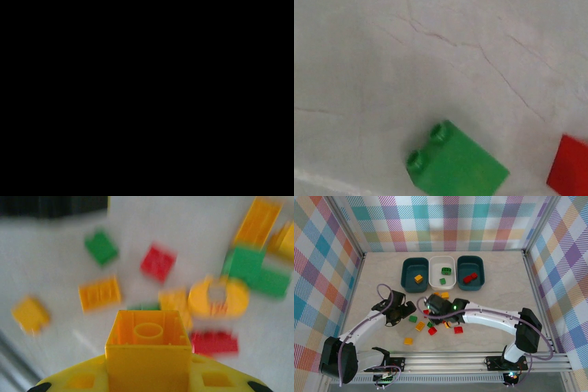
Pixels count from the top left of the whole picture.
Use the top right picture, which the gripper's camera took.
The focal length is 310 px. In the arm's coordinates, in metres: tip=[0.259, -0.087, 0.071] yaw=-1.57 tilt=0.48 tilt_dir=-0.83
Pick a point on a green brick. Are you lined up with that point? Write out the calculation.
Green brick: pixel (457, 171)
Where the gripper would land: (394, 125)
Gap right in the image ~ 0.024 m
Gap up in the image ~ -0.019 m
Image right, in the arm's axes = (cos(yaw), sin(yaw)) = (cos(-1.57), sin(-1.57)) = (0.001, -1.000)
Image up, in the arm's axes = (-sin(yaw), cos(yaw)) = (1.000, 0.001)
Move = gap right * image right + gap up * image up = 0.024 * (0.001, -1.000) + (-0.019) * (1.000, 0.001) = (-0.019, -0.024) m
Goal = tip + move = (0.259, -0.087) + (-0.019, -0.024) = (0.240, -0.111) m
Distance to move = sqrt((-0.019)**2 + (-0.024)**2) = 0.031 m
Lined up (within 0.02 m)? 0.031 >= 0.02, so no
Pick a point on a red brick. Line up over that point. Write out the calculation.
Red brick: pixel (579, 171)
Where the gripper would land: (394, 125)
Gap right in the image ~ 0.093 m
Gap up in the image ~ -0.030 m
Image right, in the arm's axes = (cos(yaw), sin(yaw)) = (cos(-1.57), sin(-1.57)) = (0.001, -1.000)
Image up, in the arm's axes = (-sin(yaw), cos(yaw)) = (1.000, 0.001)
Move = gap right * image right + gap up * image up = 0.093 * (0.001, -1.000) + (-0.030) * (1.000, 0.001) = (-0.030, -0.093) m
Goal = tip + move = (0.259, -0.087) + (-0.030, -0.093) = (0.229, -0.180) m
Distance to move = sqrt((-0.030)**2 + (-0.093)**2) = 0.098 m
Lined up already (within 0.02 m)? 0.098 >= 0.02, so no
